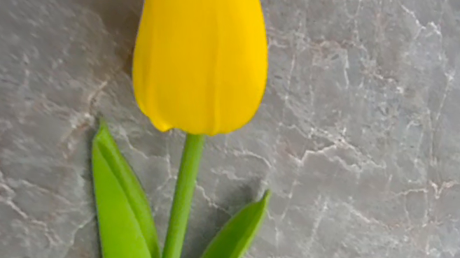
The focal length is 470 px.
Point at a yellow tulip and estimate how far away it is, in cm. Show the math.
Location: (201, 52)
Edge pixels: (140, 24), (265, 33)
Span in the image = √((265 - 140)² + (33 - 24)²) = 125 px
Physical span ≈ 2.8 cm
Distance = focal length · physical span / span in the image = 470 · 2.8 / 125 = 10.5 cm
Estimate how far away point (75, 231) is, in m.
0.129
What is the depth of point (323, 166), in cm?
18.1
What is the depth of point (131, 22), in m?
0.125
